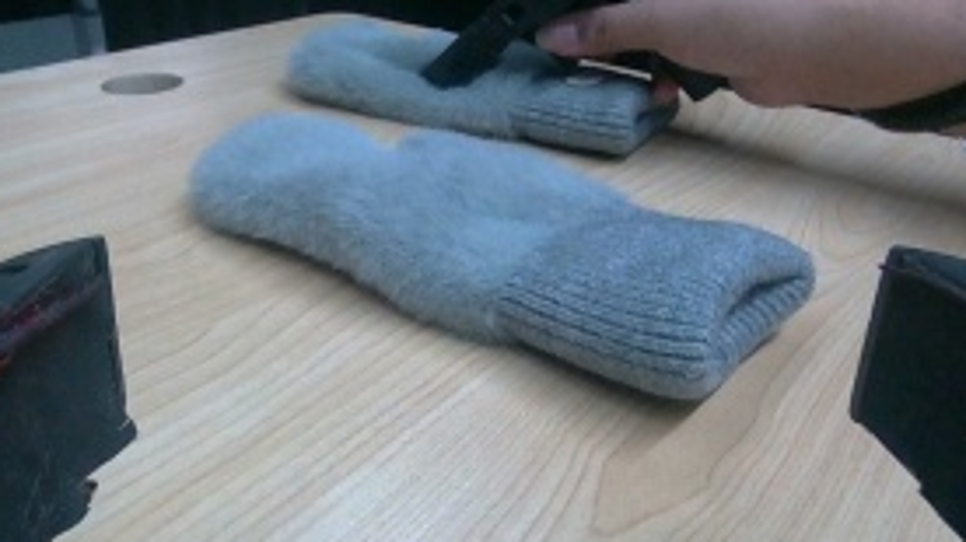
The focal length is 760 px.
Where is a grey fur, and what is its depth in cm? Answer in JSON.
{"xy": [495, 243], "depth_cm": 23.7}
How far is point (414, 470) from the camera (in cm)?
18.5
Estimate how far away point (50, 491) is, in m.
0.076
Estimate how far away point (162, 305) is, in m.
0.249
